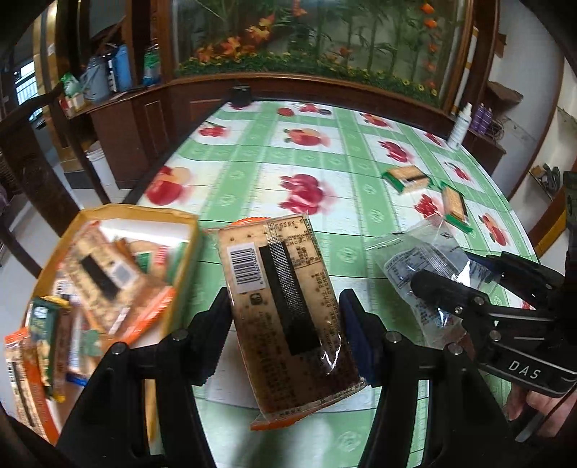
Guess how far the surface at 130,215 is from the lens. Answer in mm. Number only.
200

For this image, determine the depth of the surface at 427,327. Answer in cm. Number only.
12.4

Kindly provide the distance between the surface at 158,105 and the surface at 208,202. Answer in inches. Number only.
49.4

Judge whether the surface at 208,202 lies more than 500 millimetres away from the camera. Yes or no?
no

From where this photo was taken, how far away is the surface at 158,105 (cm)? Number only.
101.1

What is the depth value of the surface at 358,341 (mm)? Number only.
86

